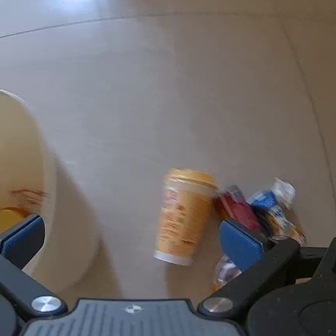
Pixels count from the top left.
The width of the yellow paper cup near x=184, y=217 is 0.074 meters.
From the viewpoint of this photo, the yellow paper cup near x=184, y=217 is 0.409 meters away.
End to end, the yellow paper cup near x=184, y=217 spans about 0.141 meters.
